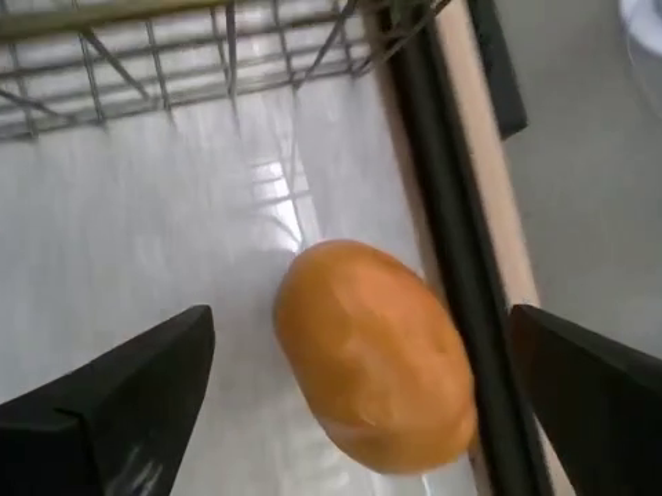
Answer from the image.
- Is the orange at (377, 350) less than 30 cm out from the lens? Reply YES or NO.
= YES
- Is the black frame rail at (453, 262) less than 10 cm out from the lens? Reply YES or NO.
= NO
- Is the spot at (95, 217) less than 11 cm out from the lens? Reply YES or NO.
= NO
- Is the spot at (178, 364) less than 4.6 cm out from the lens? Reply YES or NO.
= NO
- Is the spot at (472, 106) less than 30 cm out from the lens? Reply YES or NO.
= YES
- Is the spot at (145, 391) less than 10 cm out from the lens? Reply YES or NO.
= YES
